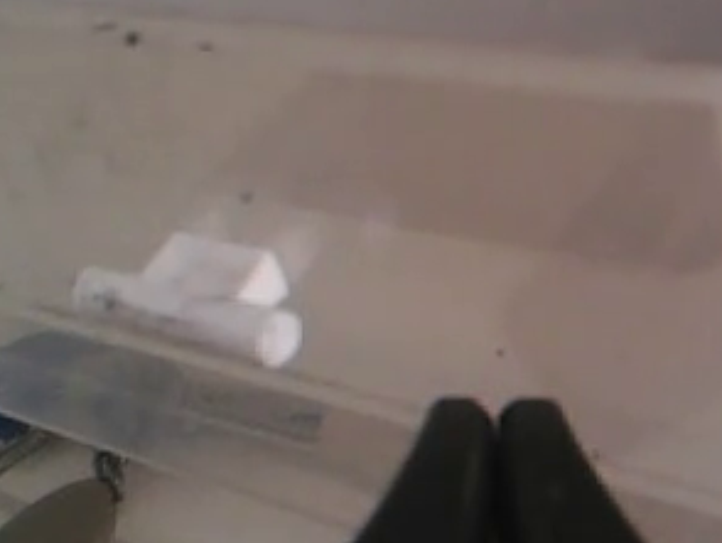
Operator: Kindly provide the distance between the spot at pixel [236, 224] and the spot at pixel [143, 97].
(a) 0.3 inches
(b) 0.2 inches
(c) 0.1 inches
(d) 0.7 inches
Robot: d
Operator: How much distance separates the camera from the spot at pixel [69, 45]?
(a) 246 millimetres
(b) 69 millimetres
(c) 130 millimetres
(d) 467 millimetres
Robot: c
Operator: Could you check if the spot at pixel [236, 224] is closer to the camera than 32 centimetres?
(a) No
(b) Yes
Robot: b
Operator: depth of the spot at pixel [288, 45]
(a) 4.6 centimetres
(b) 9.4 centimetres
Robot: b
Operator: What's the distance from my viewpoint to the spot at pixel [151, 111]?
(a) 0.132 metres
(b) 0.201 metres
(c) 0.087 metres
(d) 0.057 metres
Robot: a
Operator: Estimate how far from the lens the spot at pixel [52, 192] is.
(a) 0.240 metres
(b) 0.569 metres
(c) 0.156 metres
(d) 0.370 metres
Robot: c
